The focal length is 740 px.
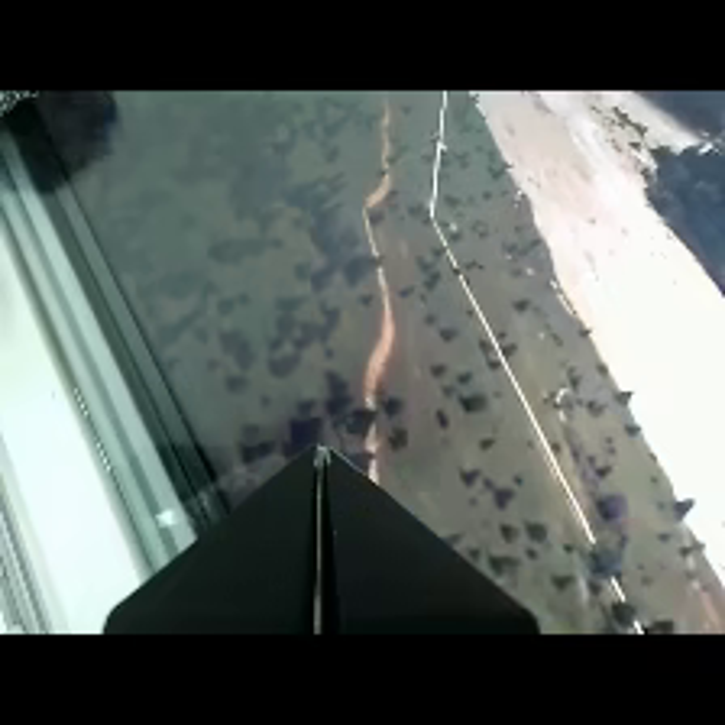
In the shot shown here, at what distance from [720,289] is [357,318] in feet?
0.685

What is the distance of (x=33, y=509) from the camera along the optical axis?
0.553 metres

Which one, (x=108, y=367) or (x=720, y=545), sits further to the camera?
(x=108, y=367)

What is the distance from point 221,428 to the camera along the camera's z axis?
50.4cm

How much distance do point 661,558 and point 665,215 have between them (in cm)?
19.8

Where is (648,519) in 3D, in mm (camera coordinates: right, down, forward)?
(172, 61, 381)

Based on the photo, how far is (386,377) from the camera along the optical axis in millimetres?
465

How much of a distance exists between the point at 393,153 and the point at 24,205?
1.153ft

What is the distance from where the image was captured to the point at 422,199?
496mm

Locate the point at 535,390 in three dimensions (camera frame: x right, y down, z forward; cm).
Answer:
(12.7, -0.7, 42.6)

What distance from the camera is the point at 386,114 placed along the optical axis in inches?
20.91

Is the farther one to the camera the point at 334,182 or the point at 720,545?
the point at 334,182

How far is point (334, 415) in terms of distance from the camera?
0.471 metres

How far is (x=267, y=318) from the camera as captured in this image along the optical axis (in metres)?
0.517

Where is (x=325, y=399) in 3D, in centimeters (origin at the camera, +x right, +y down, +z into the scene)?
(0.7, -0.1, 47.8)

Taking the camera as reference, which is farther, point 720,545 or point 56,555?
point 56,555

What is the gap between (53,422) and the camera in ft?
1.879

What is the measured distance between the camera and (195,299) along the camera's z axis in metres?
0.549

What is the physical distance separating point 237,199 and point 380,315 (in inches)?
6.39

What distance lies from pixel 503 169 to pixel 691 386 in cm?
18.3

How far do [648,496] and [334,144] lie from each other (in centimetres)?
32.5
